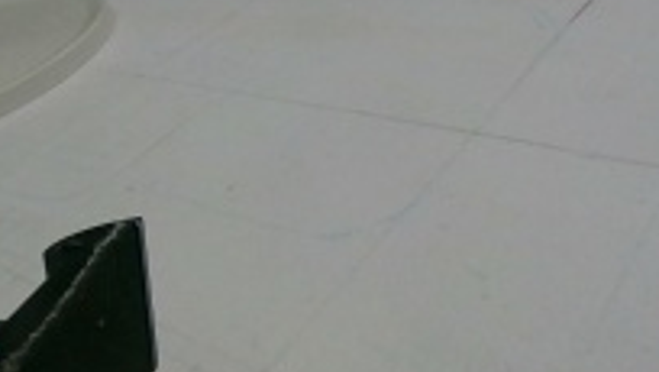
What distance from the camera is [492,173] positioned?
23.9 centimetres

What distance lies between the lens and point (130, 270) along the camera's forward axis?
0.315ft

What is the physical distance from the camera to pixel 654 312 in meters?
0.176

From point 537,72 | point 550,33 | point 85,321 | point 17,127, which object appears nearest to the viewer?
point 85,321

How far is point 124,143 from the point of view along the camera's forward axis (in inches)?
12.71

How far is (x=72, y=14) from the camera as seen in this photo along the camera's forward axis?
1.524 feet

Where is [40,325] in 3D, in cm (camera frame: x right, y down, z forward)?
(-3.0, 1.5, 7.3)

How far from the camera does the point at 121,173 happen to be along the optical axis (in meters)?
0.303

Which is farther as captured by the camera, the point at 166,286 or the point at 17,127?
the point at 17,127

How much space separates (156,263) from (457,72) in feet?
0.488

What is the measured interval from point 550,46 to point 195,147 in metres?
0.158

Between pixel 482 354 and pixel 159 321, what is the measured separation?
0.331ft

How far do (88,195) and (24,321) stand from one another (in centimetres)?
22.9

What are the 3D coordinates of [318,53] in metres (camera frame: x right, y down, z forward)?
(-0.006, -0.065, 0.353)

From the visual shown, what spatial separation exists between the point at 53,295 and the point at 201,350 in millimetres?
130

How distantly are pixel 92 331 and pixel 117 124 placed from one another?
10.76 inches

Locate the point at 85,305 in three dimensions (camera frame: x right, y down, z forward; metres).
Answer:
(-0.029, 0.014, 0.082)

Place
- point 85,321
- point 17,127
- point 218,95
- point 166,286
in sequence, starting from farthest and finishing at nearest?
point 17,127 > point 218,95 > point 166,286 > point 85,321

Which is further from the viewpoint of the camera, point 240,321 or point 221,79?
point 221,79

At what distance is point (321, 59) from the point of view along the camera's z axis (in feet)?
1.130

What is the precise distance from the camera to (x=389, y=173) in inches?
9.99

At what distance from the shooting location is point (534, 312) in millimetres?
185
